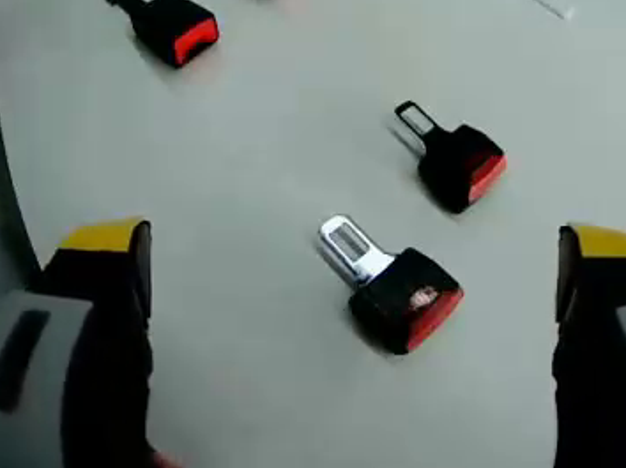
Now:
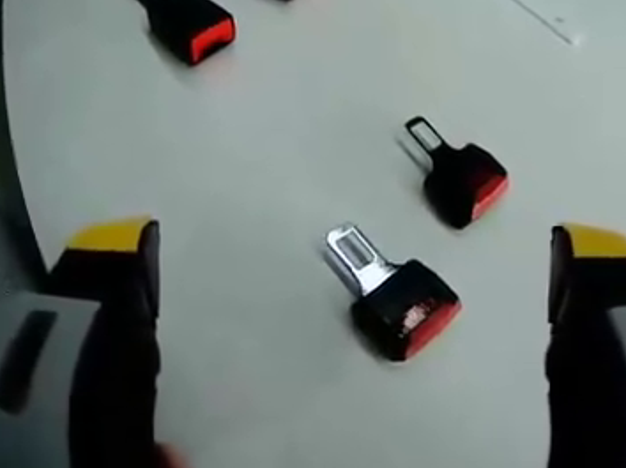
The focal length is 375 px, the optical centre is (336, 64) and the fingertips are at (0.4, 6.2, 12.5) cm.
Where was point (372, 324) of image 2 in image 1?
[371, 316]
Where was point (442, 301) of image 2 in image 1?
[443, 289]
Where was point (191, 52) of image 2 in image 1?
[175, 54]
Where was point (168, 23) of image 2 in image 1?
[152, 28]
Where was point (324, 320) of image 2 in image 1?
[322, 314]
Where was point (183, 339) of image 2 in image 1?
[180, 342]
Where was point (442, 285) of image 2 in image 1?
[442, 273]
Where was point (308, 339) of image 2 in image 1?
[306, 335]
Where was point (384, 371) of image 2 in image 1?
[386, 365]
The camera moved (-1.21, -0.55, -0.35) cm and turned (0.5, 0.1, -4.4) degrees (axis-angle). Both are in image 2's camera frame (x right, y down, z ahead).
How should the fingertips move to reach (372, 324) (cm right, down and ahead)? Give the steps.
In image 1: (371, 316)
Lens distortion: too large to triangulate
Depth by eye: about 16.4 cm
Right of the camera: about 1.9 cm
Down from the camera: about 13.8 cm
From the fingertips = (right, down, depth) - fingertips = (1.9, 13.8, 16.4) - (0.4, 6.2, 12.5) = (1.5, 7.6, 3.9) cm
Between the fingers? no
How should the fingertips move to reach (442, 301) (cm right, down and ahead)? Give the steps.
In image 1: (443, 289)
Lens distortion: too large to triangulate
Depth by eye: about 16.7 cm
Right of the camera: about 5.7 cm
Down from the camera: about 12.8 cm
From the fingertips = (right, down, depth) - fingertips = (5.7, 12.8, 16.7) - (0.4, 6.2, 12.5) = (5.3, 6.6, 4.2) cm
Between the fingers? no
